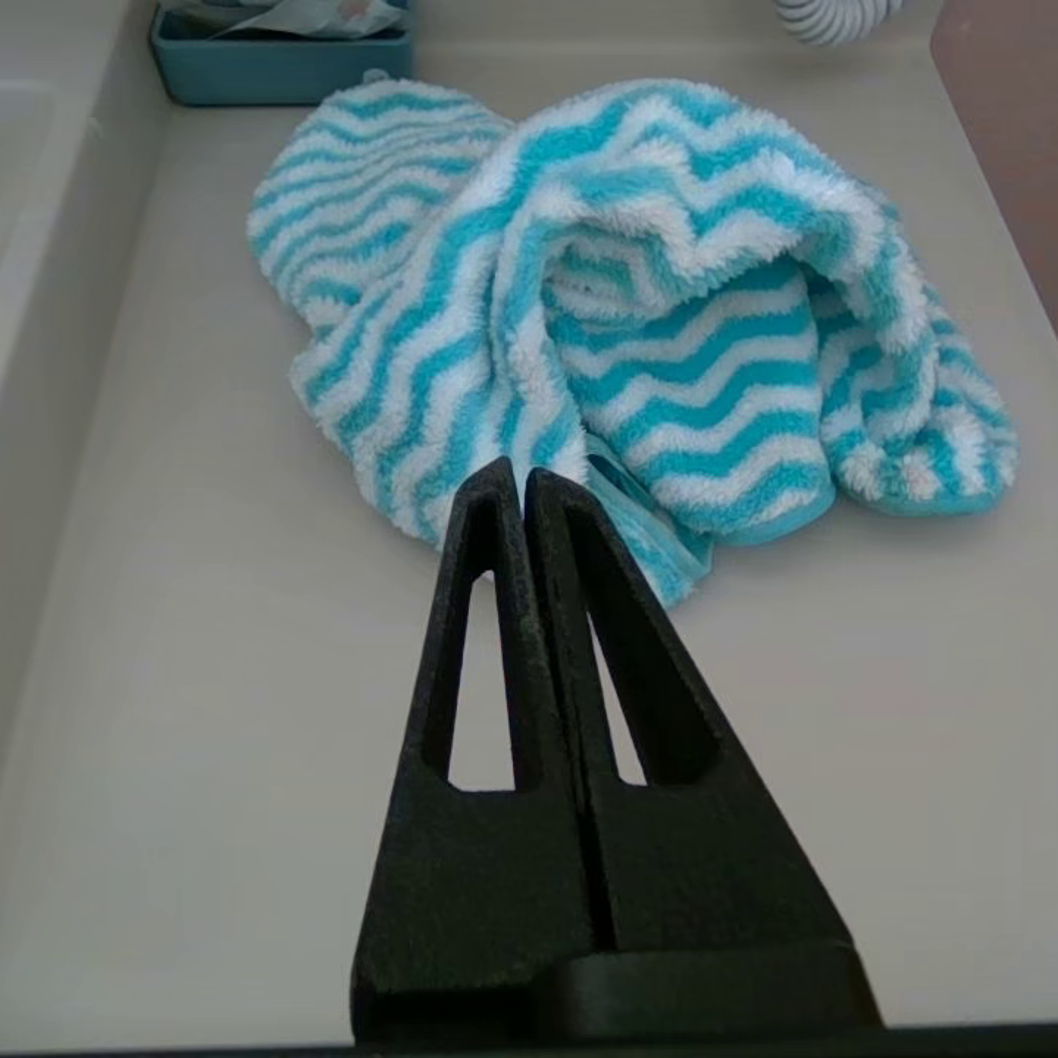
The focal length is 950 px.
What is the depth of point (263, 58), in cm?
39.3
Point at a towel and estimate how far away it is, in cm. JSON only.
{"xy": [610, 296], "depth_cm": 27.4}
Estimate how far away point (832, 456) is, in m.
0.30
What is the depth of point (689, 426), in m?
0.29
